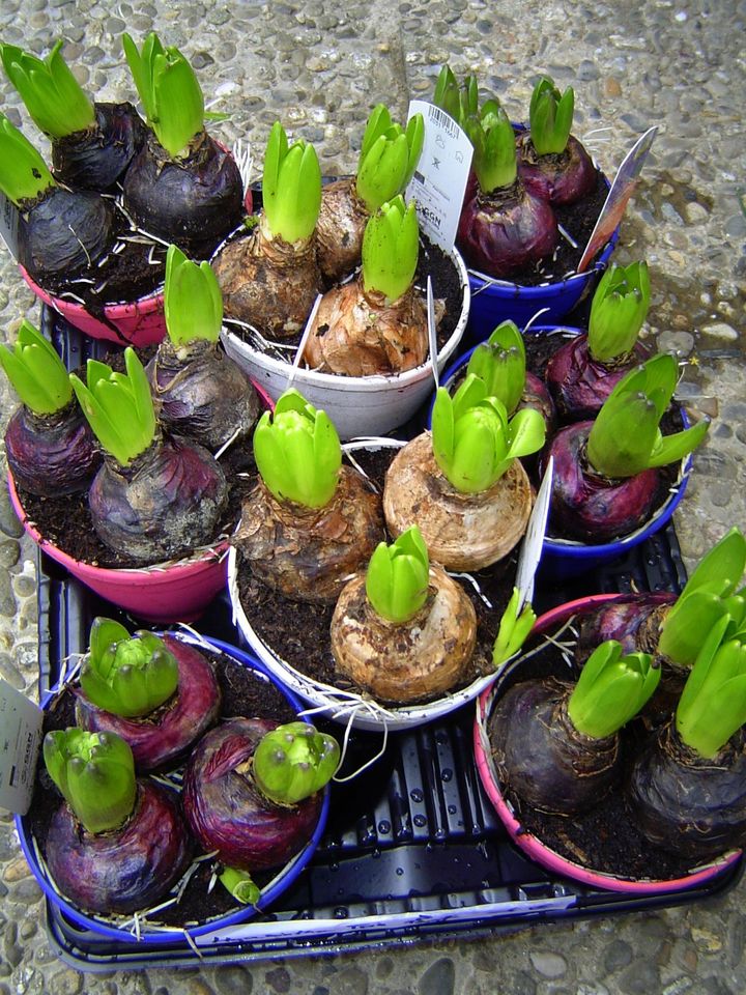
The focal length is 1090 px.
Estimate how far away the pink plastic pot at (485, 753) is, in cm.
44.1
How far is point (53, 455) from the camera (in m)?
0.479
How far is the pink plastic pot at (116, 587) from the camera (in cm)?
48.9
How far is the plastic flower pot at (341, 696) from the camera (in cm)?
44.4
